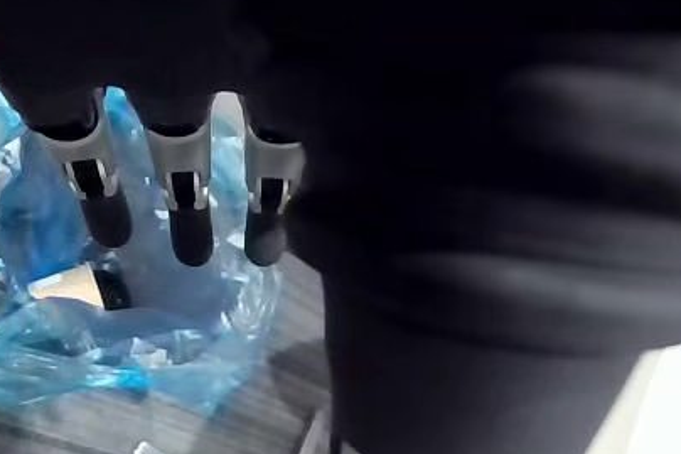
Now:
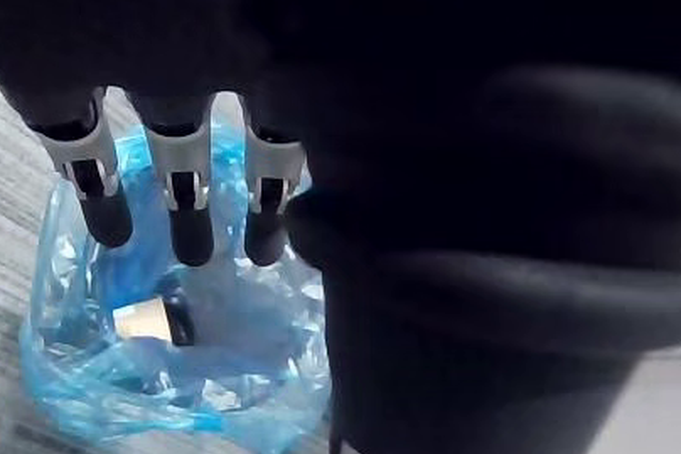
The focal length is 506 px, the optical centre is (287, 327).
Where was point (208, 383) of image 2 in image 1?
[136, 342]
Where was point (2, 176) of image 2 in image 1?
out of view
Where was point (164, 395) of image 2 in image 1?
[87, 356]
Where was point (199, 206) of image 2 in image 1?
on the gripper
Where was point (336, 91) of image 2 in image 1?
on the gripper
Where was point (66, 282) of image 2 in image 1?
out of view
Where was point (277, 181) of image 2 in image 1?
on the gripper
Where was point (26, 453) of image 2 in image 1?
out of view
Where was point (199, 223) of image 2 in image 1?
on the gripper
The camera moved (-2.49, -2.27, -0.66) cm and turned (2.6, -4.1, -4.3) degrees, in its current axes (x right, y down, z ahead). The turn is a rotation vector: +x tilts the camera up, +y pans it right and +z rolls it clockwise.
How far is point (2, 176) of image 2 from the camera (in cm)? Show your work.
In image 1: out of view, so can't triangulate
Estimated depth ~ 54.6 cm
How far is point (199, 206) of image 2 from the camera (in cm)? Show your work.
In image 1: it moves with the camera, so can't triangulate
Estimated depth ~ 16.3 cm
